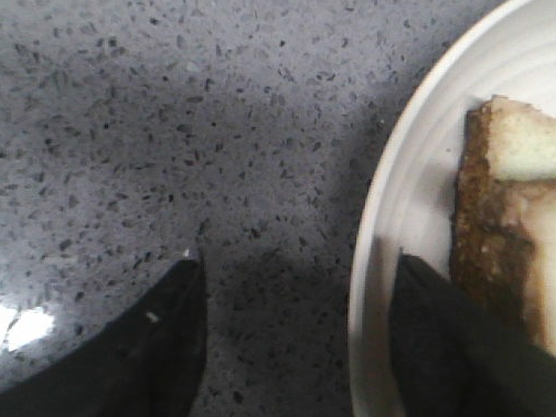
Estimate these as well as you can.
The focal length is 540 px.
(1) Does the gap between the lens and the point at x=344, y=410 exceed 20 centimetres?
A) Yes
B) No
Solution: B
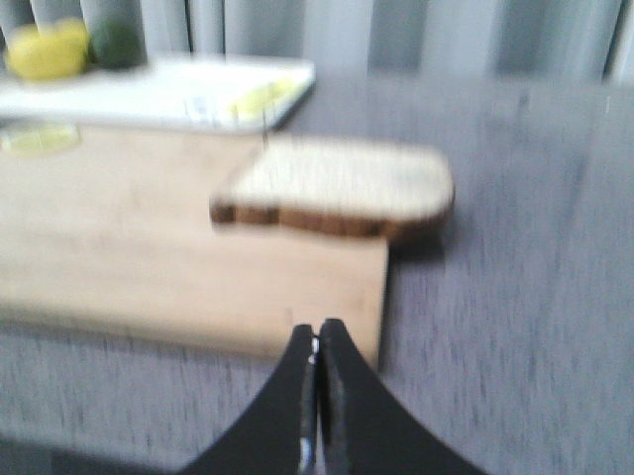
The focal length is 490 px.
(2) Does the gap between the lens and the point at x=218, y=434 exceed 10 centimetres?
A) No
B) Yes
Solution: B
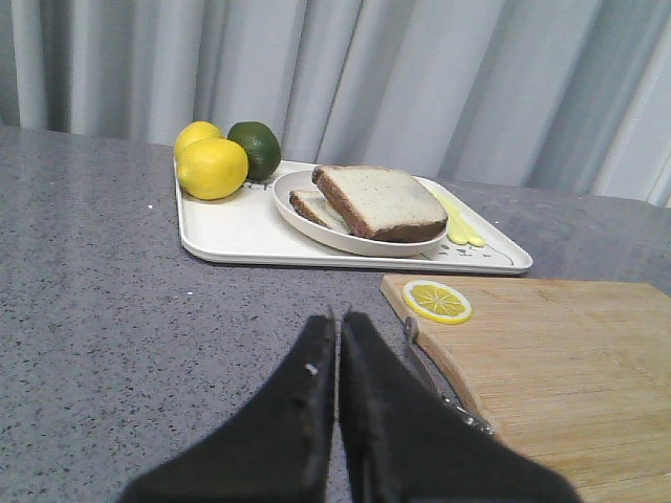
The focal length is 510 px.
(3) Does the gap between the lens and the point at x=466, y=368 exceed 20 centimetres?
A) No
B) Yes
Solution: B
